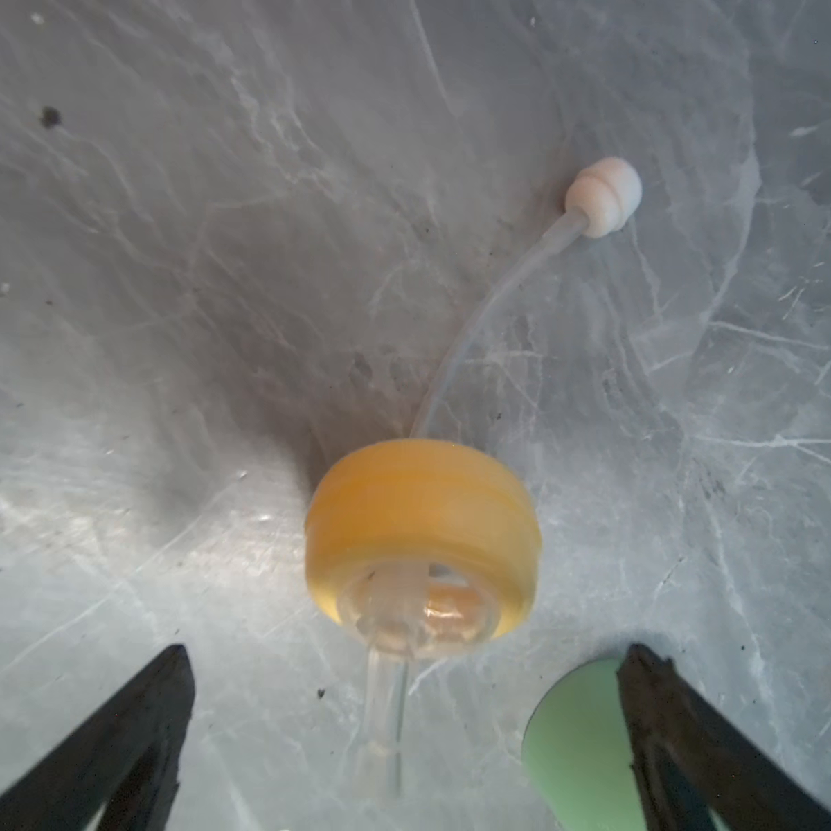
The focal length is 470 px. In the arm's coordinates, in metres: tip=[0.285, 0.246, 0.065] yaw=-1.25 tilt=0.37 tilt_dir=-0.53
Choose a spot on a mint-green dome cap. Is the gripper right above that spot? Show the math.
Mint-green dome cap: at (575, 740)
Going straight down, the gripper lands at: (361, 543)
Gap right in the image: about 0.076 m
Gap up in the image: about -0.079 m
Image right, in the arm's axes = (cos(yaw), sin(yaw)) = (cos(-1.25), sin(-1.25)) = (0.315, -0.949)
Image up, in the arm's axes = (-sin(yaw), cos(yaw)) = (0.949, 0.315)
Move = gap right * image right + gap up * image up = 0.076 * (0.315, -0.949) + (-0.079) * (0.949, 0.315) = (-0.051, -0.097) m
New position = tip + move = (0.285, 0.246) + (-0.051, -0.097) = (0.234, 0.149) m
Length of the move = sqrt((-0.051)^2 + (-0.097)^2) = 0.110 m
Lined up (within 0.02 m)? 0.110 >= 0.02, so no
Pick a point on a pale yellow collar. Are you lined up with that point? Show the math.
Pale yellow collar: at (420, 519)
Going straight down, the gripper lands at: (361, 543)
Gap right in the image: about 0.005 m
Gap up in the image: about 0.026 m
Image right, in the arm's axes = (cos(yaw), sin(yaw)) = (cos(-1.25), sin(-1.25)) = (0.315, -0.949)
Image up, in the arm's axes = (-sin(yaw), cos(yaw)) = (0.949, 0.315)
Move = gap right * image right + gap up * image up = 0.005 * (0.315, -0.949) + 0.026 * (0.949, 0.315) = (0.026, 0.003) m
New position = tip + move = (0.285, 0.246) + (0.026, 0.003) = (0.311, 0.249) m
Length of the move = sqrt(0.026^2 + 0.003^2) = 0.026 m
Lined up (within 0.02 m)? 0.026 >= 0.02, so no
